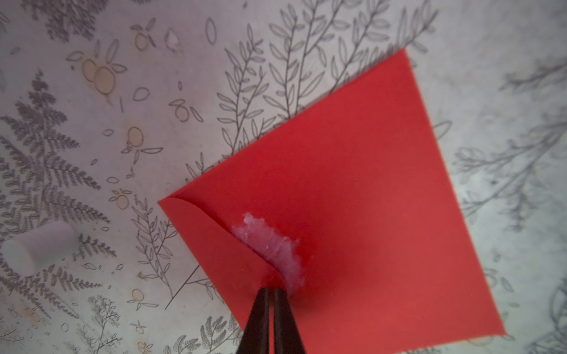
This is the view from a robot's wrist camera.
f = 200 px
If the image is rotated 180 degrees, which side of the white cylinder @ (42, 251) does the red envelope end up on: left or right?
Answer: left
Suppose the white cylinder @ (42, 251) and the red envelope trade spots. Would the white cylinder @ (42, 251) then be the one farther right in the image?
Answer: yes
